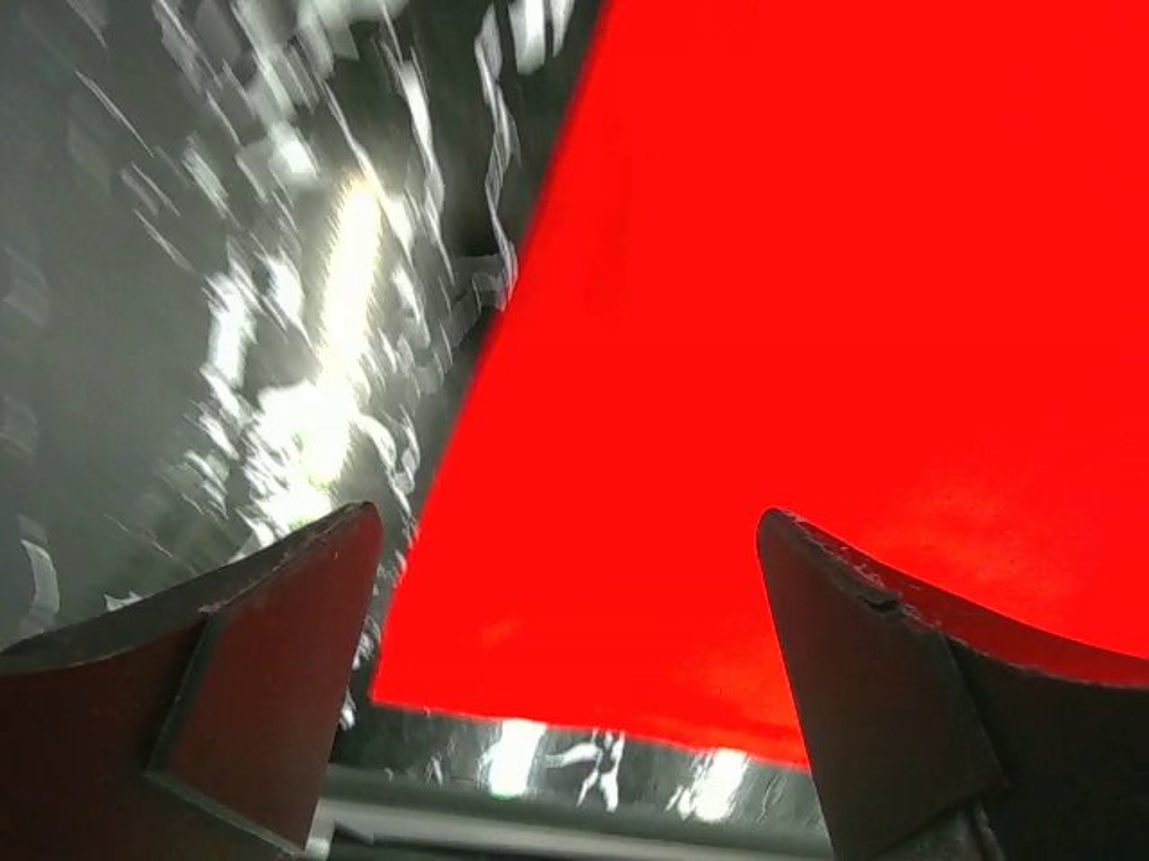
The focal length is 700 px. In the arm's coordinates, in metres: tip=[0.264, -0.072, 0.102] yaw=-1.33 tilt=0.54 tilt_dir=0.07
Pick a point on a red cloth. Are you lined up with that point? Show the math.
Red cloth: at (835, 278)
Spot straight below the gripper: (544, 407)
Offset right in the image ~ 0.095 m
Offset up in the image ~ 0.044 m
Image right, in the arm's axes = (cos(yaw), sin(yaw)) = (cos(-1.33), sin(-1.33)) = (0.238, -0.971)
Image up, in the arm's axes = (-sin(yaw), cos(yaw)) = (0.971, 0.238)
Move = offset right * image right + offset up * image up = 0.095 * (0.238, -0.971) + 0.044 * (0.971, 0.238) = (0.065, -0.082) m
Goal = tip + move = (0.264, -0.072) + (0.065, -0.082) = (0.329, -0.154) m
Distance to move = sqrt(0.065**2 + (-0.082)**2) = 0.105 m
Lined up (within 0.02 m)? 0.105 >= 0.02, so no
